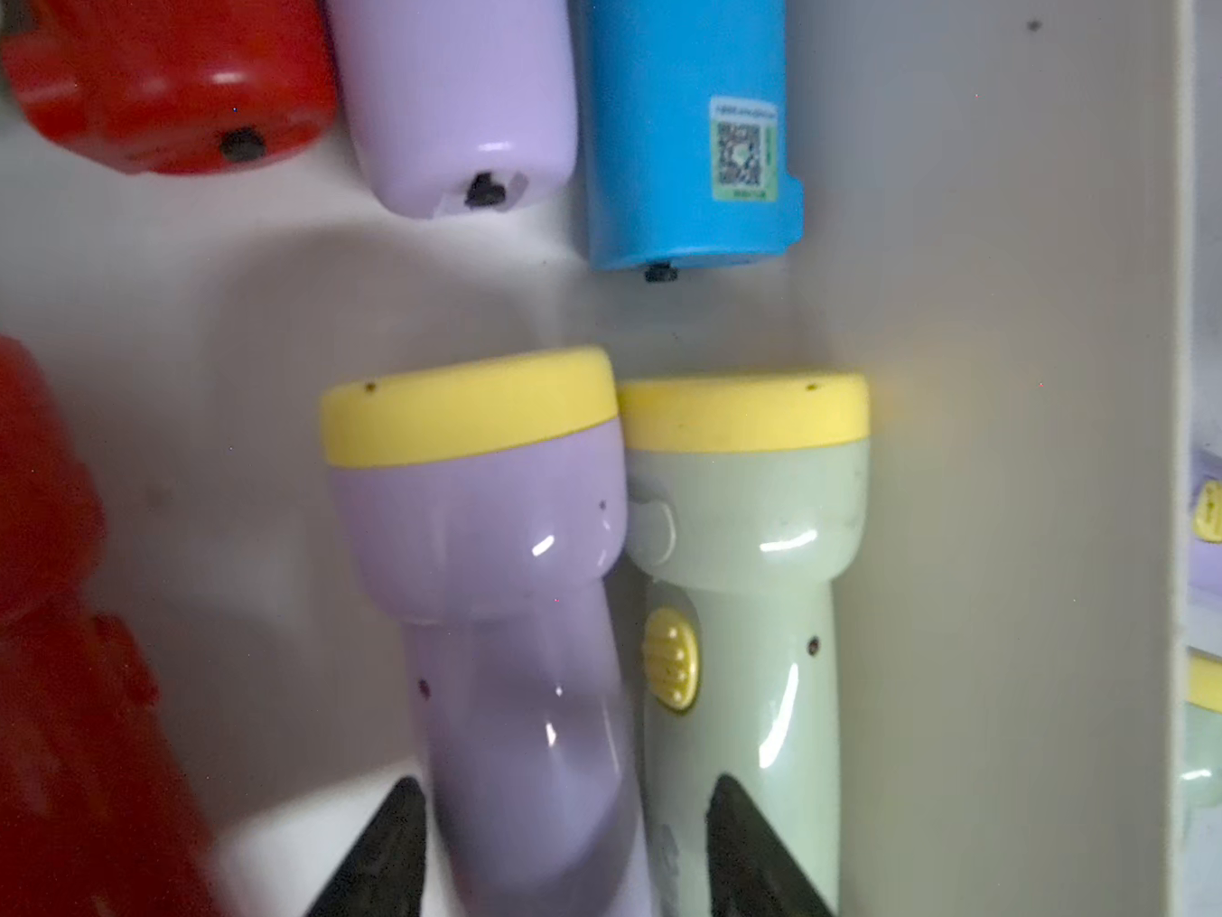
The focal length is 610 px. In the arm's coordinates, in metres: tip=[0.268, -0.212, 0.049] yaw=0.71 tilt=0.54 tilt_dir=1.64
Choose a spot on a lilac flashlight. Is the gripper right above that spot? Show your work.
Lilac flashlight: pixel (515, 660)
Where the gripper would land: (563, 802)
Offset right in the picture: about -0.008 m
Offset up in the picture: about 0.023 m
Picture right, in the arm's axes = (cos(yaw), sin(yaw)) = (cos(0.71), sin(0.71)) = (0.758, 0.652)
Picture up, in the arm's axes = (-sin(yaw), cos(yaw)) = (-0.652, 0.758)
Move = offset right * picture right + offset up * picture up = -0.008 * (0.758, 0.652) + 0.023 * (-0.652, 0.758) = (-0.021, 0.012) m
New position = tip + move = (0.268, -0.212) + (-0.021, 0.012) = (0.247, -0.200) m
Distance to move = sqrt((-0.021)^2 + 0.012^2) = 0.024 m
Lined up (within 0.02 m)? 0.024 >= 0.02, so no
